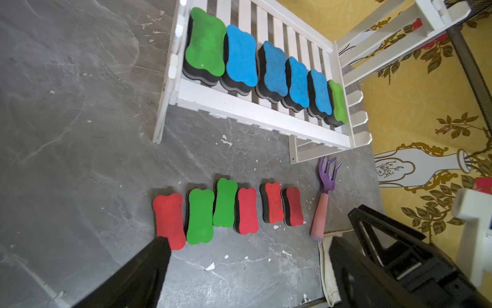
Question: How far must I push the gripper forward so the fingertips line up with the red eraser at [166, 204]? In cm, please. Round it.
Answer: 12cm.

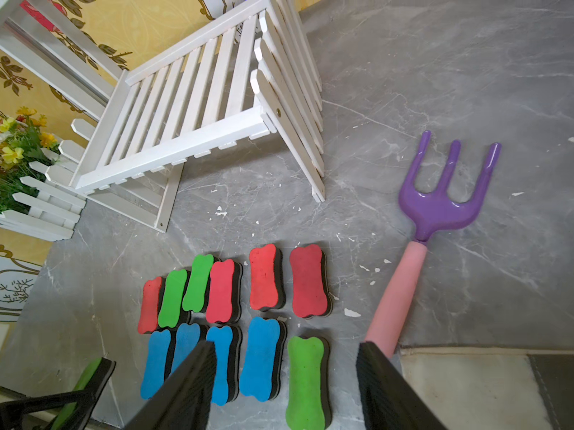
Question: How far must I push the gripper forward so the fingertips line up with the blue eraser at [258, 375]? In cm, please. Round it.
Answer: 9cm.

